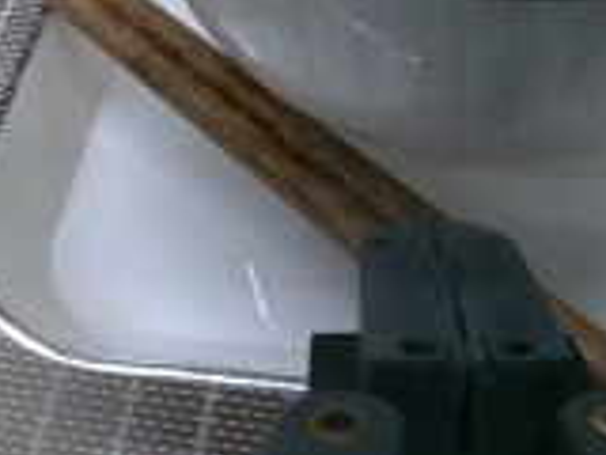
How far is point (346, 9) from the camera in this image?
88mm

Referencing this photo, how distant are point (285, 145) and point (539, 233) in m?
0.048

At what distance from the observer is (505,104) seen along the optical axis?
94 millimetres

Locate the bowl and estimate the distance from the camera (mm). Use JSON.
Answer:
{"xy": [539, 32], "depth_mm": 83}

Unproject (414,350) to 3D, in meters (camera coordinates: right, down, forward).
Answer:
(0.011, 0.012, 0.077)

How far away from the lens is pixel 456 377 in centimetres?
7.5

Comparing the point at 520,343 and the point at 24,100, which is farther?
the point at 24,100

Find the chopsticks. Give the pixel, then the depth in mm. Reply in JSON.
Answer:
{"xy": [126, 32], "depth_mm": 148}

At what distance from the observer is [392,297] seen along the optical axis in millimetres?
84

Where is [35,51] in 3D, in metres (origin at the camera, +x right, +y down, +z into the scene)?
(-0.046, -0.031, 0.147)

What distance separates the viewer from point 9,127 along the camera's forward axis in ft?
0.459

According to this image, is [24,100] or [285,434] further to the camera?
[24,100]

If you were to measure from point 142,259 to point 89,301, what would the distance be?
0.036 feet

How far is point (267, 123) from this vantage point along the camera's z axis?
0.125 meters

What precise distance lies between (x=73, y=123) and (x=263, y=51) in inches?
2.53

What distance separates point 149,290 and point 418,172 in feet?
0.167

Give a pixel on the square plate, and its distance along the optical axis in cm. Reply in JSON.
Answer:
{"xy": [126, 259], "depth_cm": 14.3}

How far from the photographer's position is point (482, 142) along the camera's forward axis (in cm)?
10.3

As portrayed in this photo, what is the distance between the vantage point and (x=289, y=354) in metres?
0.131

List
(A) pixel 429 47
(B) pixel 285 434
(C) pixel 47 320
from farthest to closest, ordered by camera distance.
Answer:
(C) pixel 47 320 → (A) pixel 429 47 → (B) pixel 285 434
